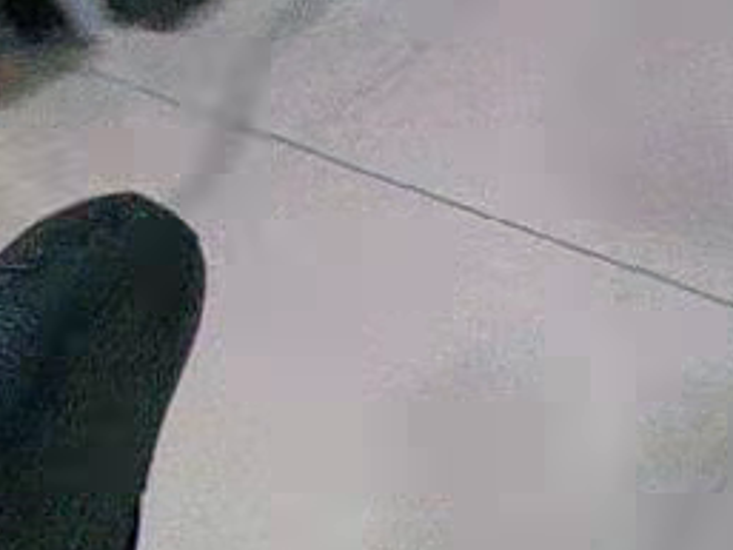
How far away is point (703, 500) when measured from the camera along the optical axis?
28.57 inches

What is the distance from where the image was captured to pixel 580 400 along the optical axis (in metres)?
0.810

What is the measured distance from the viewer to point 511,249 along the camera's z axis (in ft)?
3.044

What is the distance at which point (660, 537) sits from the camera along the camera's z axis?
2.353 feet

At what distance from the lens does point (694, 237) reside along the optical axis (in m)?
0.872
